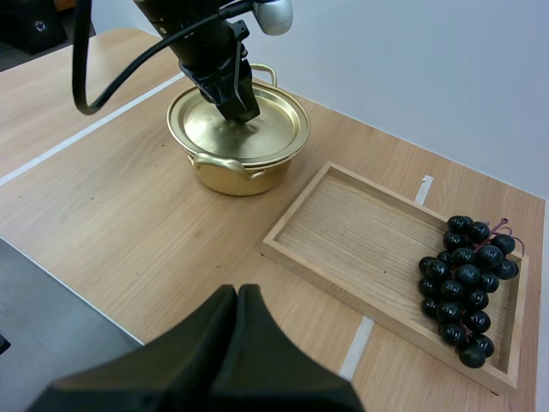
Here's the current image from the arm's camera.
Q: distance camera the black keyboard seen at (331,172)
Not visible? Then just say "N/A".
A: N/A
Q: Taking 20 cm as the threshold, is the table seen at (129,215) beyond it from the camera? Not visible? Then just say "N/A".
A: yes
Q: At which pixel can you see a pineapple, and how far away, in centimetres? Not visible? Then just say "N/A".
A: N/A
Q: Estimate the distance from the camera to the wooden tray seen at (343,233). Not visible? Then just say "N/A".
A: roughly 39.1 cm
